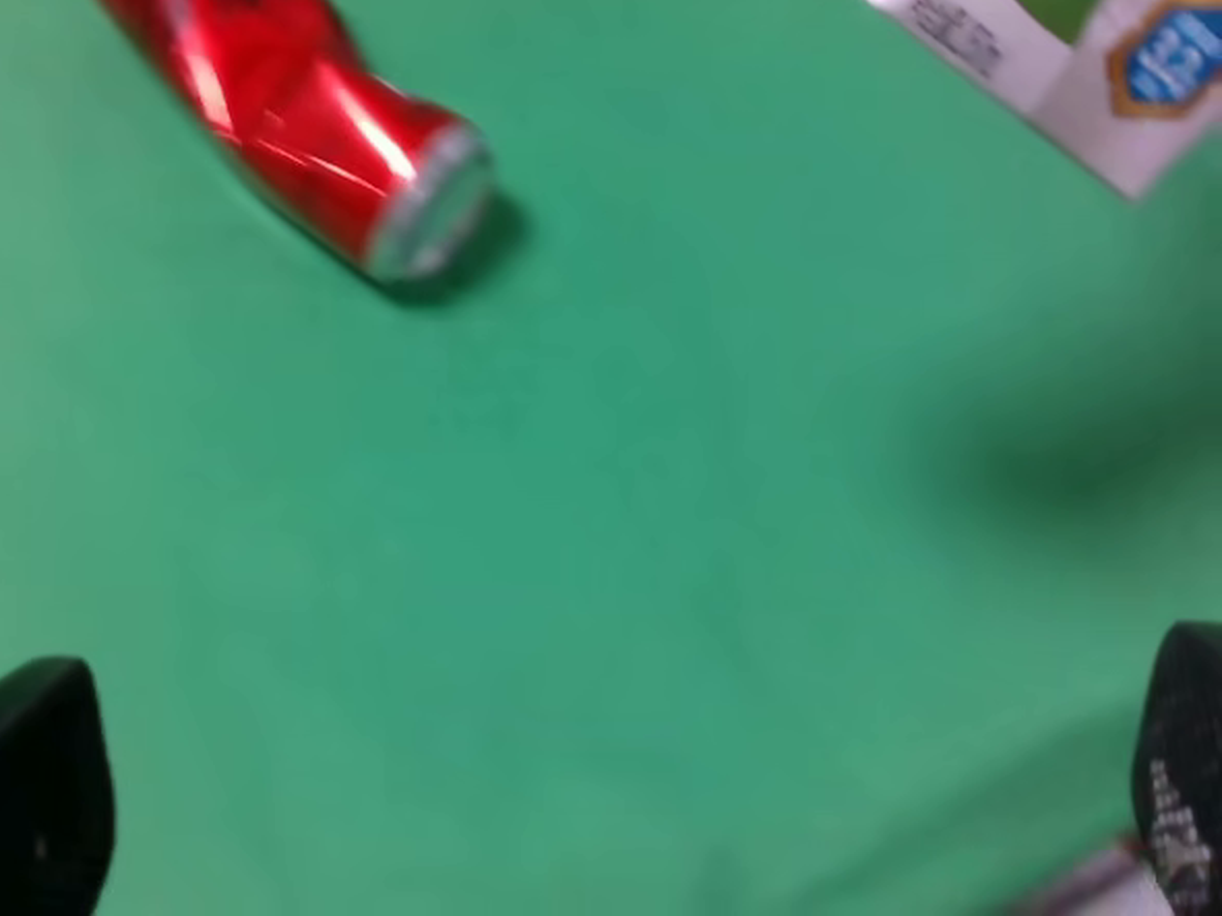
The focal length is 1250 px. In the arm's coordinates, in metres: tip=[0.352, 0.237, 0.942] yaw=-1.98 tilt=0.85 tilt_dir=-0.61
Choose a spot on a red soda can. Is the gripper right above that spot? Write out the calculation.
Red soda can: at (282, 89)
Going straight down, the gripper lands at: (392, 893)
Error right in the image ≈ -0.046 m
Error up in the image ≈ 0.208 m
Image right, in the arm's axes = (cos(yaw), sin(yaw)) = (cos(-1.98), sin(-1.98)) = (-0.398, -0.917)
Image up, in the arm's axes = (-sin(yaw), cos(yaw)) = (0.917, -0.398)
Move = error right × image right + error up × image up = -0.046 × (-0.398, -0.917) + 0.208 × (0.917, -0.398) = (0.209, -0.041) m
Goal = tip + move = (0.352, 0.237) + (0.209, -0.041) = (0.561, 0.196) m
Length of the move = √(0.209² + (-0.041)²) = 0.213 m
Lined up (within 0.02 m)? 0.213 ≥ 0.02, so no
